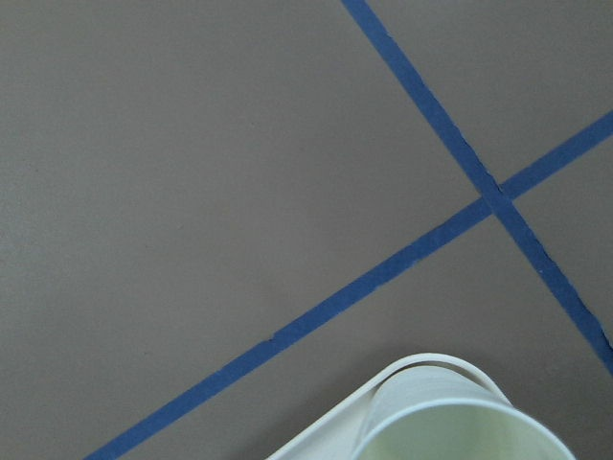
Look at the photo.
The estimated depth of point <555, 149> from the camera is 21.5 cm.
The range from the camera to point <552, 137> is 21.6 cm.
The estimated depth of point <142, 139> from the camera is 24.6 cm.
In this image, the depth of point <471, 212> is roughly 21.9 cm.
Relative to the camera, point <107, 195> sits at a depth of 24.7 cm.
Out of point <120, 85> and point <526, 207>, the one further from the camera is point <120, 85>.
